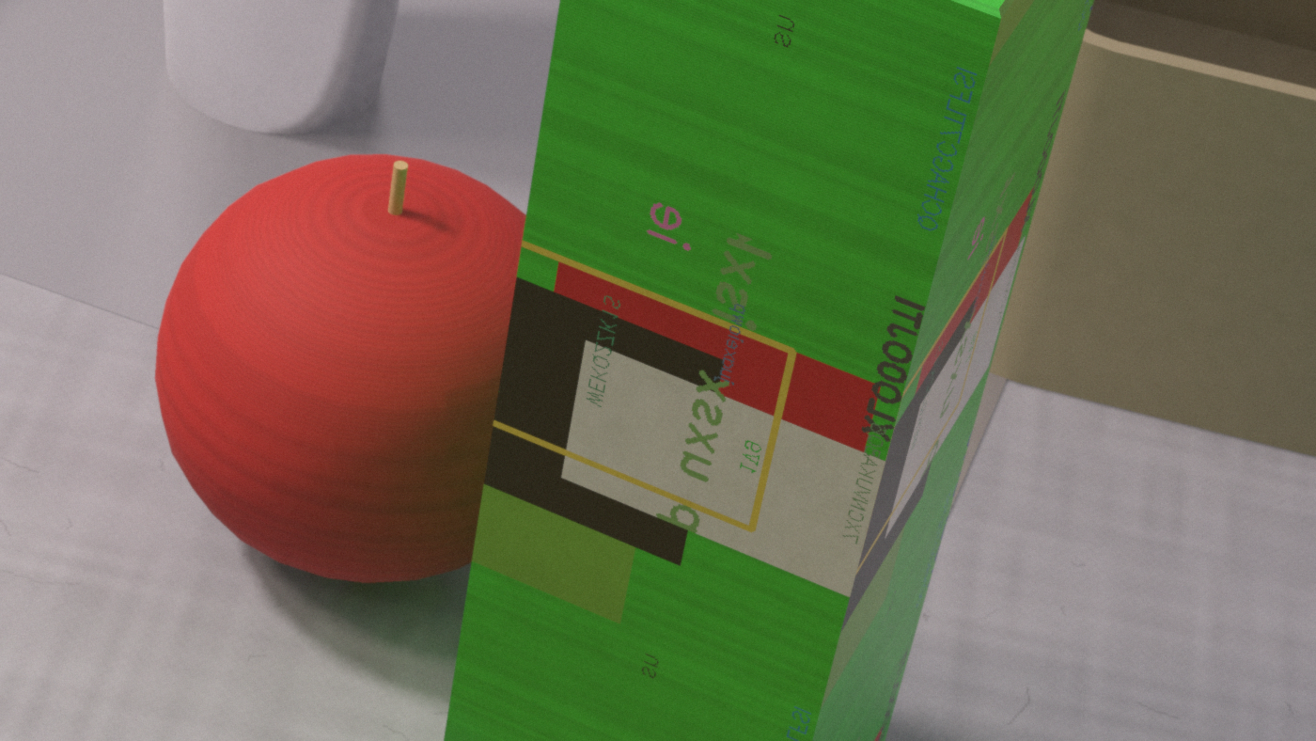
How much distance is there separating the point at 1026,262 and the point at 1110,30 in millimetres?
140

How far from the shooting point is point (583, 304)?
48.7 cm

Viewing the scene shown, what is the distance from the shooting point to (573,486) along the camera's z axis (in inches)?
20.02

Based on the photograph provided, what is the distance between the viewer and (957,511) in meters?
0.660

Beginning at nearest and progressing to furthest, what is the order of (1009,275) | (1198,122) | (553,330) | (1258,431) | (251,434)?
(553,330), (1009,275), (251,434), (1198,122), (1258,431)

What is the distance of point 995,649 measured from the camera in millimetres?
631

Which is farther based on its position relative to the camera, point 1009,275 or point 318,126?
point 318,126

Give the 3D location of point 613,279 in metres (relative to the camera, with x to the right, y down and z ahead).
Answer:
(-0.007, -0.013, 0.482)

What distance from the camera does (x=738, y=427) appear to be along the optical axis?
0.488 meters

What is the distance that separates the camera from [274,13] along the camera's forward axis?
2.282ft

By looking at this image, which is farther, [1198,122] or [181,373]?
[1198,122]

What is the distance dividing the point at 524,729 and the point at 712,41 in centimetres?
14.3

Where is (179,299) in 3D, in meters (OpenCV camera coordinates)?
(-0.086, -0.013, 0.591)

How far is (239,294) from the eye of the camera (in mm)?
578

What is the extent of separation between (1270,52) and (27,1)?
29.6cm

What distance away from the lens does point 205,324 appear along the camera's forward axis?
1.906 feet

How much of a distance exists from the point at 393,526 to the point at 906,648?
0.093 m

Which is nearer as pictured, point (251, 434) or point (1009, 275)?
point (1009, 275)

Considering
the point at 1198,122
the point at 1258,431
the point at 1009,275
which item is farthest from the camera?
the point at 1258,431

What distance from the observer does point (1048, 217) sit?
0.666 m

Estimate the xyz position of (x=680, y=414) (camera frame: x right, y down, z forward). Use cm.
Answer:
(0.3, 0.7, 49.1)

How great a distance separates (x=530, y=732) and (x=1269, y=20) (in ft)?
1.112

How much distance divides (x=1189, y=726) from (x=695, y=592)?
0.493 ft
